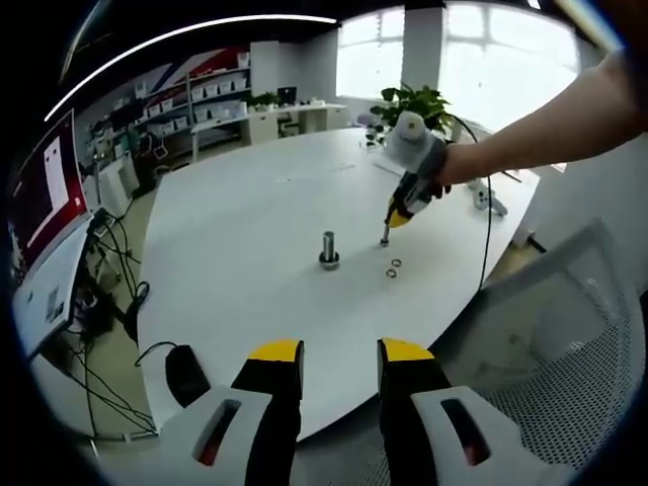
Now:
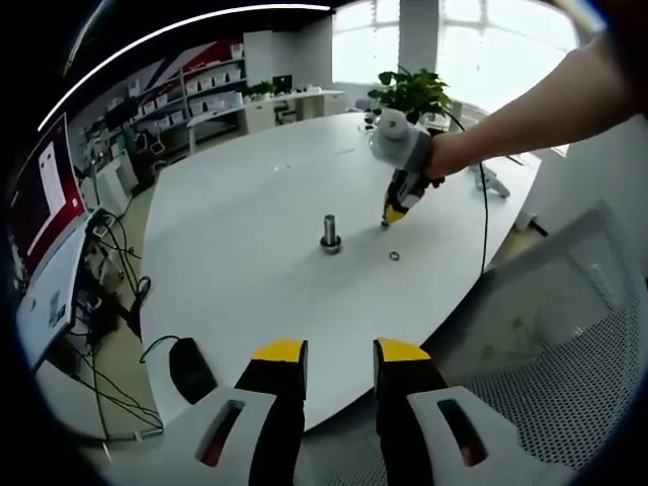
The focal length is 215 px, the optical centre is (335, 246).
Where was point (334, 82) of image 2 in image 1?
[338, 96]
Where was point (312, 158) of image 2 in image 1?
[313, 172]
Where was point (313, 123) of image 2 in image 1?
[315, 136]
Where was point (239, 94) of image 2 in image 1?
[244, 104]
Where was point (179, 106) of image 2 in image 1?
[184, 112]
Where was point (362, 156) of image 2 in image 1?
[363, 172]
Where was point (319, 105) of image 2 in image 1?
[322, 119]
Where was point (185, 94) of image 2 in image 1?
[191, 100]
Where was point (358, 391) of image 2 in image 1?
[356, 400]
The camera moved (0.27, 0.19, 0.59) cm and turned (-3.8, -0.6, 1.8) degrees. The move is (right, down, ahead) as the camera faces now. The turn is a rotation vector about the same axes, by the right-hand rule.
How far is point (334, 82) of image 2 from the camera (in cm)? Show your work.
In image 1: (338, 96)
Lens distortion: too large to triangulate
Depth by eye: about 353.9 cm
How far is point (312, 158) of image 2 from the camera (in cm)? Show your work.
In image 1: (313, 172)
Lens distortion: small
Corrected for the turn = (313, 172) rotated by (3.8, 0.6, -1.8) degrees = (312, 156)
Shift in y = 156 - 158 = -2 px, too small to triangulate
Depth by eye: about 67.5 cm
